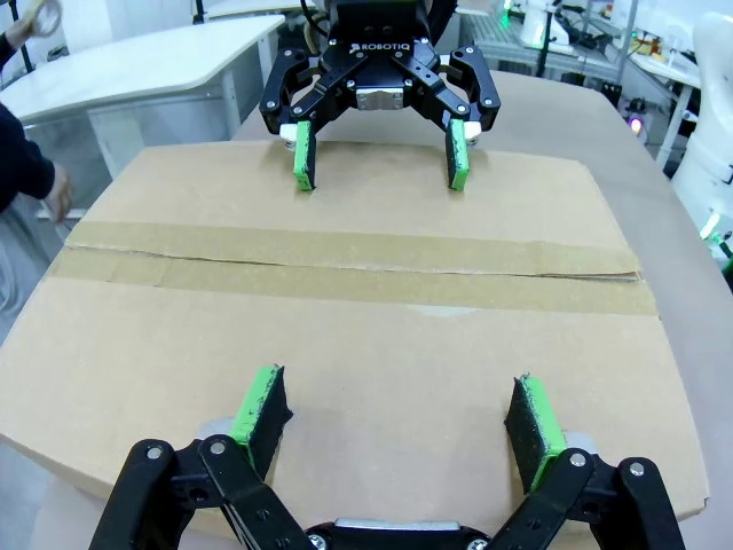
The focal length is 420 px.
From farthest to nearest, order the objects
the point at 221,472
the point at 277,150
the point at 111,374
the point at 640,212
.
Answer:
the point at 640,212 → the point at 277,150 → the point at 111,374 → the point at 221,472

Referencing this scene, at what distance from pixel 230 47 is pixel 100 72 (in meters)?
0.40

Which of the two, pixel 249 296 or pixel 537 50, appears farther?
pixel 537 50

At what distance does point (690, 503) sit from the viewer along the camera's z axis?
0.355 feet

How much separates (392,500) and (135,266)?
17.9 centimetres

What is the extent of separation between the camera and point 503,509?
0.402ft

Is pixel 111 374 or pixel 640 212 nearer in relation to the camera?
pixel 111 374

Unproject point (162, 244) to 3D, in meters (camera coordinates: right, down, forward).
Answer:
(-0.119, -0.021, 0.221)

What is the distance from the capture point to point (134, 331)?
0.17 m

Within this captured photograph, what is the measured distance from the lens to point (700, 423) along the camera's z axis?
0.765ft

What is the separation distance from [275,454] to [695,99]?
202.5cm

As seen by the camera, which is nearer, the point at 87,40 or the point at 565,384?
the point at 565,384

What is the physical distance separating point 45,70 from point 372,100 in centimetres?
159.0

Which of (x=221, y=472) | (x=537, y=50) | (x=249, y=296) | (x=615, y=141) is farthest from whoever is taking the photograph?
(x=537, y=50)

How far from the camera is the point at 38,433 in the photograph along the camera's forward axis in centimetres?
13.0

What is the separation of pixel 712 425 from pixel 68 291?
0.46 meters

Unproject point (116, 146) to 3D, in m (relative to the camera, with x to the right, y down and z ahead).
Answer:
(-0.669, -0.361, 0.928)

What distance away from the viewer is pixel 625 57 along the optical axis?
1.19m

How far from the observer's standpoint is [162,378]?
0.15 m

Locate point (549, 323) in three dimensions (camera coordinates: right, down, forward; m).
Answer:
(0.085, 0.020, 0.179)

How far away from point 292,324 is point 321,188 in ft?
0.34

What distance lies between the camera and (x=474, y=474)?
0.427ft

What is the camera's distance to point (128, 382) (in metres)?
0.15
